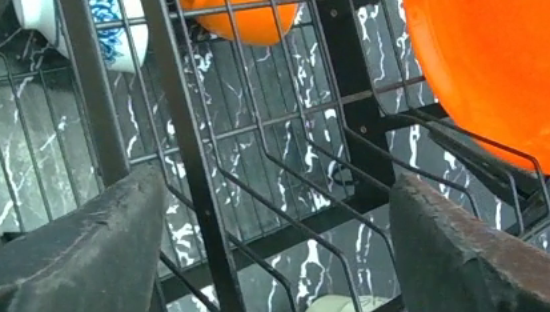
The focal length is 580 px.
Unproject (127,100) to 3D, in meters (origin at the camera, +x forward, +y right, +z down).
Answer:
(0.408, -0.104, -0.040)

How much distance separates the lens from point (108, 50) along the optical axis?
31.2cm

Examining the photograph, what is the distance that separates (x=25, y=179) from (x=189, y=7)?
15.1 cm

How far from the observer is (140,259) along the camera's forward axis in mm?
131

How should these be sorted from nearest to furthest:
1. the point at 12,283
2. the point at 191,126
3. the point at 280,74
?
the point at 12,283 → the point at 191,126 → the point at 280,74

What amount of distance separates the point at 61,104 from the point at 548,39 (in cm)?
29.5

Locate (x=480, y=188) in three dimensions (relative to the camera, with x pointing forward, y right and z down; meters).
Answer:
(0.621, 0.222, 0.035)

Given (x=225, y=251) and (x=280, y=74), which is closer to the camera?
(x=225, y=251)

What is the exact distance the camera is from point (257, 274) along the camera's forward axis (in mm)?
456

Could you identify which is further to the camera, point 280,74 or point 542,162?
point 280,74

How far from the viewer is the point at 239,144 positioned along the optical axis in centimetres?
45.6

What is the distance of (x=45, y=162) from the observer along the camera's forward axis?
0.374 meters

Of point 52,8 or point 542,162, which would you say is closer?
point 542,162

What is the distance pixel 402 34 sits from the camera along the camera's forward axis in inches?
22.61

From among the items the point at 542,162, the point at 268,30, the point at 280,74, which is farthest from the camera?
the point at 280,74

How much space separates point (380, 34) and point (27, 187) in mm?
351

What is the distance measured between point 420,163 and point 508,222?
148 mm

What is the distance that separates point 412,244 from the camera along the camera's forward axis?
0.422ft

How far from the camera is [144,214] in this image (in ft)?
0.438

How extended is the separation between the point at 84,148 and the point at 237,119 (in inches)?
4.83

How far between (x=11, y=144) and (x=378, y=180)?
0.887 ft

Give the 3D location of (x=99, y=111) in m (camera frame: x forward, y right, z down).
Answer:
(0.155, -0.047, -0.012)

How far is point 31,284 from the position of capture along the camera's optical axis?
3.05 inches
